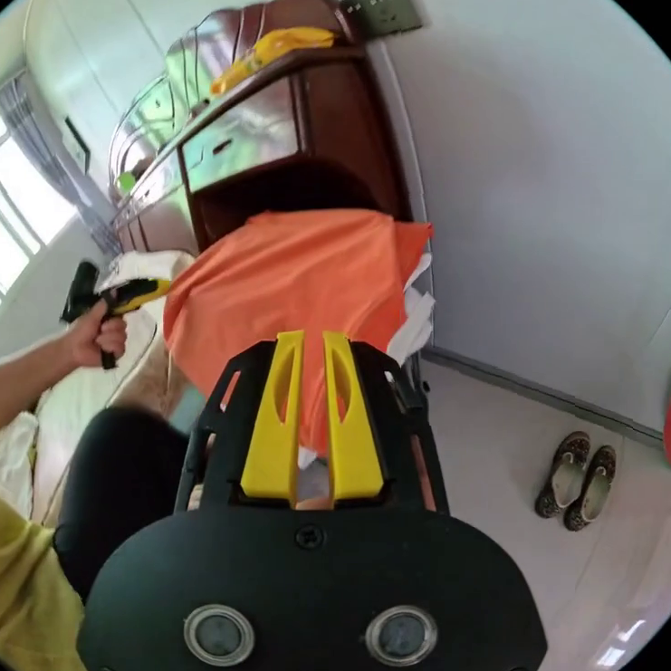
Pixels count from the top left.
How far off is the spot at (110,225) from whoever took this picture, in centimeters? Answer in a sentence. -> The camera depth at the spot at (110,225) is 174.6 cm.
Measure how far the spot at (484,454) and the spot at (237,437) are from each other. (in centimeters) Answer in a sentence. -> The spot at (237,437) lies at a distance from the spot at (484,454) of about 71.5 cm.
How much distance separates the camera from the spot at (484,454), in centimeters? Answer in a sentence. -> The estimated depth of the spot at (484,454) from the camera is 57.0 cm.
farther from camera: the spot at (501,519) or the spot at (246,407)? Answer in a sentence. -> Between the spot at (501,519) and the spot at (246,407), the object deeper in the scene is the spot at (501,519).
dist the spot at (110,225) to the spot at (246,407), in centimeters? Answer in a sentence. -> The spot at (246,407) lies at a distance from the spot at (110,225) of about 296.5 cm.
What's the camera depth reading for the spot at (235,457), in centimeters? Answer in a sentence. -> The spot at (235,457) appears at a camera distance of 6.3 cm.
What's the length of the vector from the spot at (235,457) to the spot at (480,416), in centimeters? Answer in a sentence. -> distance from the spot at (235,457) to the spot at (480,416) is roughly 75.1 cm
